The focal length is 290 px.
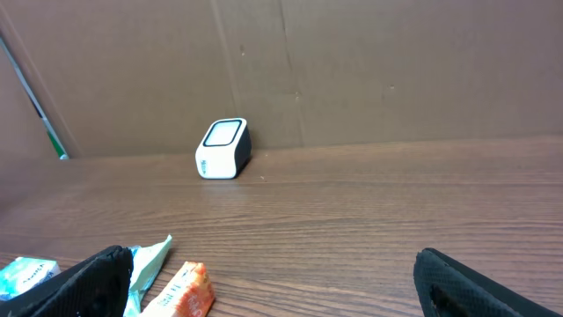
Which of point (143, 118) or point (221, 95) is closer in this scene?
point (221, 95)

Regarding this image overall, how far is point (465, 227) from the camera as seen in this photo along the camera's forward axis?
340 mm

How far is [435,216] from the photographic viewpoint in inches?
14.53

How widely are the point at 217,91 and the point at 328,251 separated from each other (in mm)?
461

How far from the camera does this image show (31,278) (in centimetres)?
35.3

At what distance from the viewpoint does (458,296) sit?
7.3cm

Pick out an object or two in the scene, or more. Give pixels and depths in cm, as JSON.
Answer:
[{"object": "white box-shaped scanner", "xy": [223, 147], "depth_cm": 56.3}]

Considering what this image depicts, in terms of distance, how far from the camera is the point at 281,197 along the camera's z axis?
0.477 m

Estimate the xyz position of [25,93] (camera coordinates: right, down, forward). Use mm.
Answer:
(-802, -201, 892)

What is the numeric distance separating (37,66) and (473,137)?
112.1cm

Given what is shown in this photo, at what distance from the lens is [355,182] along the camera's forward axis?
47.7 centimetres

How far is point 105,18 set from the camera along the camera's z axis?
0.671m

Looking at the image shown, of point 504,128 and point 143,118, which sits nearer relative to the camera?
point 504,128

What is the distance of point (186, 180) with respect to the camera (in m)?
0.602

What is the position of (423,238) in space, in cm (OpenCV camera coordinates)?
(17.3, 9.6, 33.9)

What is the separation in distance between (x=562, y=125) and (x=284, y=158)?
0.497m

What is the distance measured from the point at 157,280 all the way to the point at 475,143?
22.53 inches
